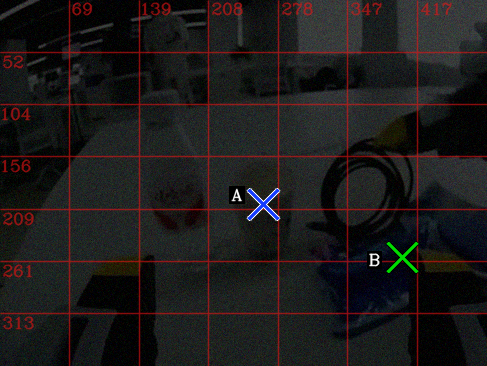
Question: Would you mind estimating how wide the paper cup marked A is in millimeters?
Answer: 54 mm.

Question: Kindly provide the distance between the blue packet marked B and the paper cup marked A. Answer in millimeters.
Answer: 147 mm.

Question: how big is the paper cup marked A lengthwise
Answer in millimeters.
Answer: 97 mm.

